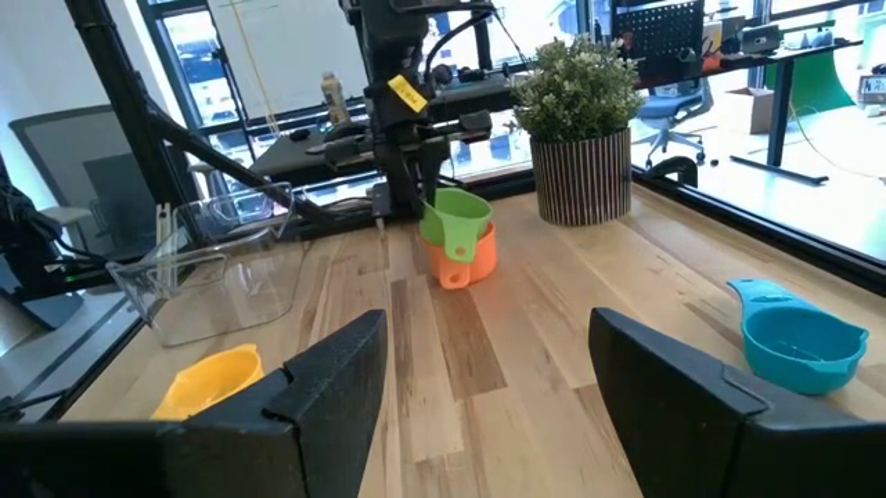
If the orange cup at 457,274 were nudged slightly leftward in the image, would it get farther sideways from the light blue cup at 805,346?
Yes
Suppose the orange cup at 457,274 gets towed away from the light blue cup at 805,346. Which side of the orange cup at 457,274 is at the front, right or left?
Left
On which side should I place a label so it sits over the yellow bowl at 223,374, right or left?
Left
